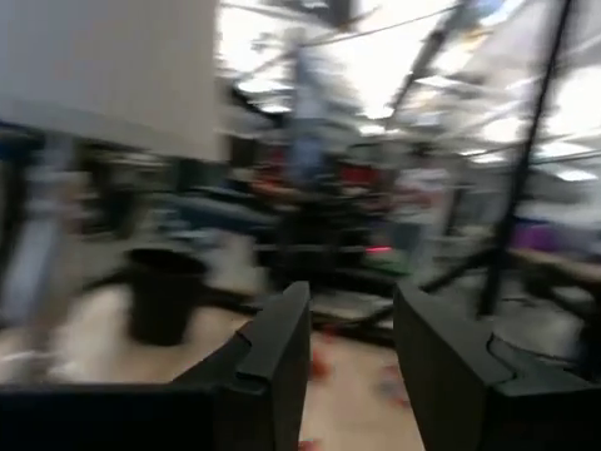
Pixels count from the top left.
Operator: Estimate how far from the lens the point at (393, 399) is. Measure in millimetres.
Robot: Approx. 587mm.
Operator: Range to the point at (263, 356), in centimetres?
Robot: Approx. 7cm.
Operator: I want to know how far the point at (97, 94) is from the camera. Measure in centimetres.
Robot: Approx. 25cm.
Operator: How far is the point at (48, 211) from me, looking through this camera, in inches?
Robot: Approx. 14in.
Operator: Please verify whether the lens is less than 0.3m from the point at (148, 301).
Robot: No.
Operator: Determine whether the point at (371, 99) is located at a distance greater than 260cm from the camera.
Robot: Yes.
